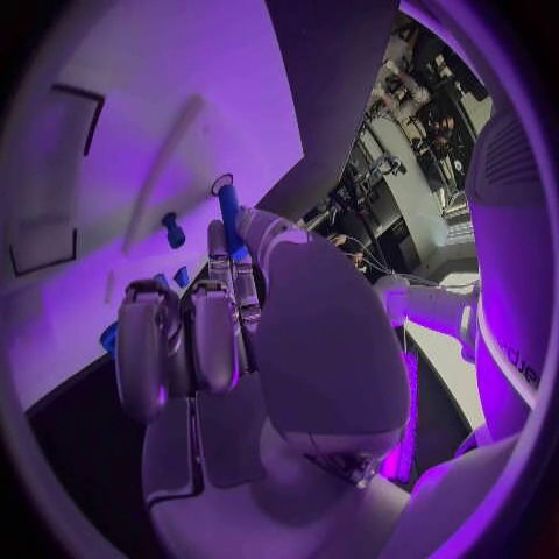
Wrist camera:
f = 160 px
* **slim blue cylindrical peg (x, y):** (230, 217)
